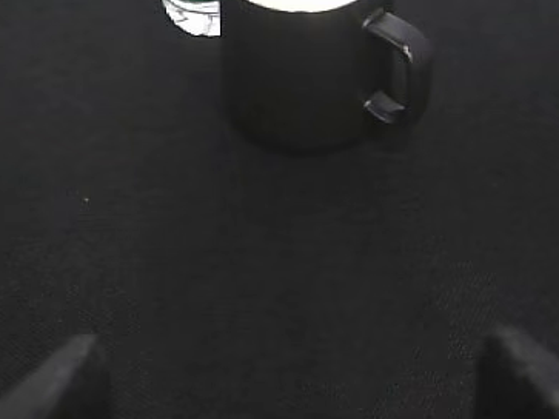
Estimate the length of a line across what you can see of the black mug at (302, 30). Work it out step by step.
Actual span ≈ 8.5 cm
Edge pixels: (220, 33), (414, 26)
Span in the image = √((414 − 220)² + (33 − 26)²) = 194 px
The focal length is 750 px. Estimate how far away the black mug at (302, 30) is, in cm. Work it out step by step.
Distance from the camera = focal length × actual span / span in the image = 750 × 8.5 / 194 = 32.9 cm
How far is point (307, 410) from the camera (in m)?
0.281
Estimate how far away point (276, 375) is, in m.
0.289
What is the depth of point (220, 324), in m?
0.304
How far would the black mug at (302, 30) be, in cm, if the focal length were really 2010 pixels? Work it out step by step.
Distance from the camera = focal length × actual span / span in the image = 2010 × 8.5 / 194 = 88.1 cm
